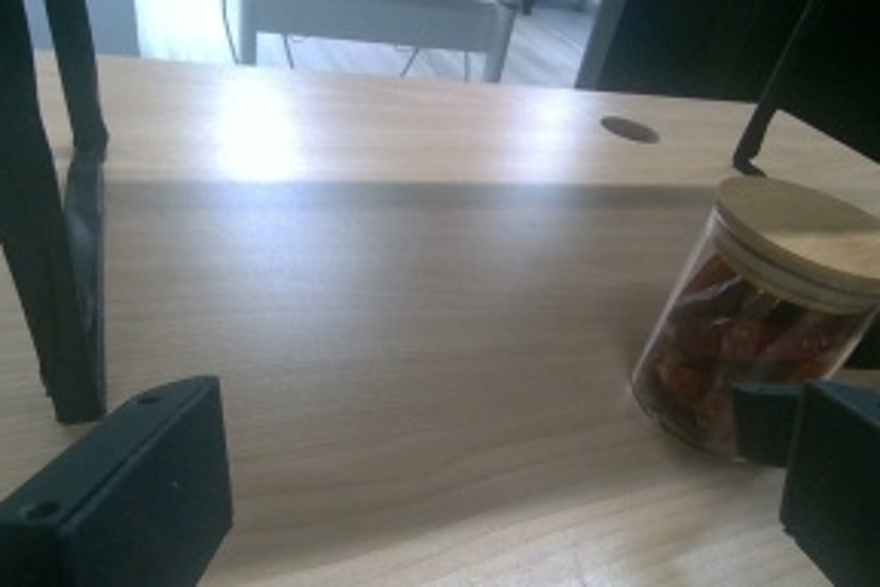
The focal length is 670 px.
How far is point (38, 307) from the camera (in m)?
0.127
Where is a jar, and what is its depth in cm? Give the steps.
Position in the image: (768, 325)
Opposite edges: (676, 282), (843, 358)
Size in the image = √((843 − 676)² + (358 − 282)²) = 183 px
Physical size ≈ 4.6 cm
Depth = focal length × physical size / size in the image = 670 × 4.6 / 183 = 16.8 cm
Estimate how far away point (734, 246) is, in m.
0.163
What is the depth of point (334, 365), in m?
0.189
